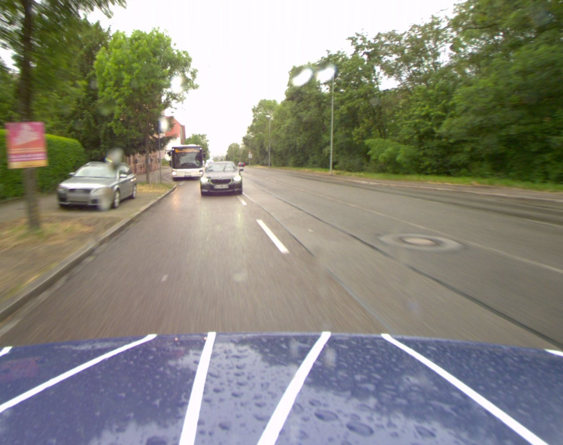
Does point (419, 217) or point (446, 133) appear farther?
point (446, 133)

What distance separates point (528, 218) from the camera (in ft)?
38.7

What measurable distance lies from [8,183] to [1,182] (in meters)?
0.36

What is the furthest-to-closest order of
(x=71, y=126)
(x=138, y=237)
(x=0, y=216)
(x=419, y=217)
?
(x=71, y=126) → (x=419, y=217) → (x=0, y=216) → (x=138, y=237)

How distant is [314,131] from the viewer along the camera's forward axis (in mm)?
48990

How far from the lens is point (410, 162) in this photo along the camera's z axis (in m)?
27.1

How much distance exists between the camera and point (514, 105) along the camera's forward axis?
19.5 metres

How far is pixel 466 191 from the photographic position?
2081 centimetres

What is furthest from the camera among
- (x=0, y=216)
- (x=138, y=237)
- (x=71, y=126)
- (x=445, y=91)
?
(x=445, y=91)

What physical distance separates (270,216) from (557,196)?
608 inches

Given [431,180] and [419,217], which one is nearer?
[419,217]

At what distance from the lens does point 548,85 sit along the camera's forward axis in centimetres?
2105

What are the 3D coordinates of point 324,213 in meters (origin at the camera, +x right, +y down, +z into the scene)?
(1.19, -0.33, 10.92)

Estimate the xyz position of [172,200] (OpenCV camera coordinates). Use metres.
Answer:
(-4.72, -0.90, 13.93)

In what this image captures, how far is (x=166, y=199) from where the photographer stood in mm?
14634

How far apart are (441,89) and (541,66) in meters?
8.16

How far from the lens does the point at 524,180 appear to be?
2177 cm

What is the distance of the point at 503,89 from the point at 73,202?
21.1 metres

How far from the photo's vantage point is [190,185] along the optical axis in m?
21.7

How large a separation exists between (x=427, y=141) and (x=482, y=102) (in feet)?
26.2

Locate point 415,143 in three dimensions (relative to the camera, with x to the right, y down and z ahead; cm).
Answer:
(1032, -650, 2919)

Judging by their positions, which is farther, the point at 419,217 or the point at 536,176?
the point at 536,176

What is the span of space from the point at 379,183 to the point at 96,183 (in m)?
21.0
